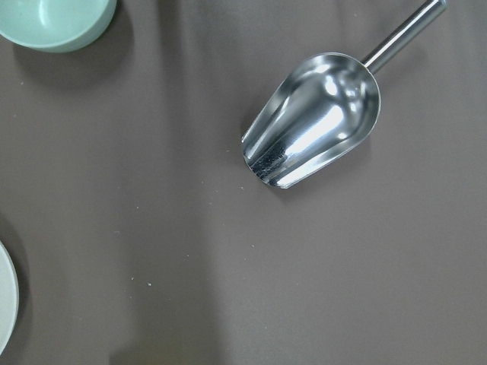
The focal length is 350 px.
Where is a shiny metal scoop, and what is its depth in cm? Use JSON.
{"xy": [313, 117], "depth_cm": 35.5}
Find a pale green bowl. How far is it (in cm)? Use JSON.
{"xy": [52, 19], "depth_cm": 38.2}
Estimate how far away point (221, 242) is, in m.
0.38
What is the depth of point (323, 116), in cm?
35.5
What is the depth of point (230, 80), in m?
0.38
